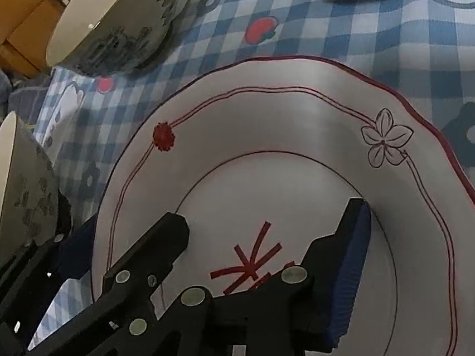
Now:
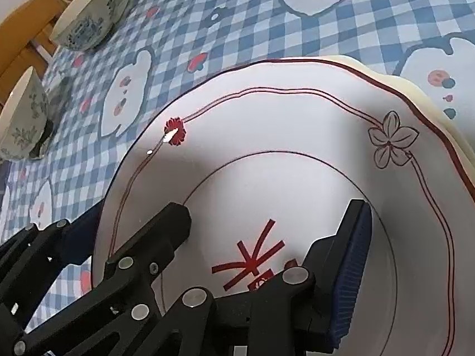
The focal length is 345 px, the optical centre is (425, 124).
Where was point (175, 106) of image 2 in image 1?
moved
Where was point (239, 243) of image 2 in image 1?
moved
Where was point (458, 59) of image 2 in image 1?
out of view
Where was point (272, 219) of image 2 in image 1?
moved
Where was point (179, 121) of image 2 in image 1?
moved
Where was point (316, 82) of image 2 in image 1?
moved
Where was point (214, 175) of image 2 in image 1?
moved
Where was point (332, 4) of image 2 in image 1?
out of view
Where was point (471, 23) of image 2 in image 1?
out of view
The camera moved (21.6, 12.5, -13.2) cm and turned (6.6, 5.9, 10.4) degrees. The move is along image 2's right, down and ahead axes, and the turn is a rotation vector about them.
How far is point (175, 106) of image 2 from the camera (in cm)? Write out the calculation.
In image 1: it moved, so can't triangulate
Depth: about 13.2 cm
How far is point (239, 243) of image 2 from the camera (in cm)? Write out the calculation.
In image 1: it moved, so can't triangulate
Depth: about 12.8 cm
